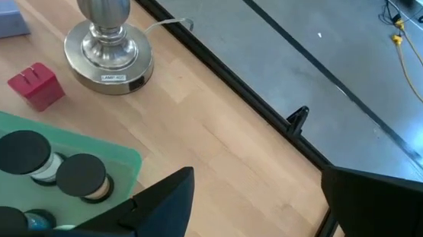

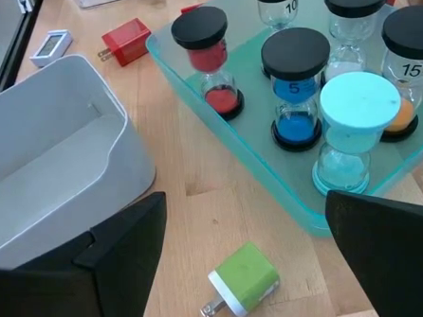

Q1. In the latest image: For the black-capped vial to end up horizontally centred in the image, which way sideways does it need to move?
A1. left

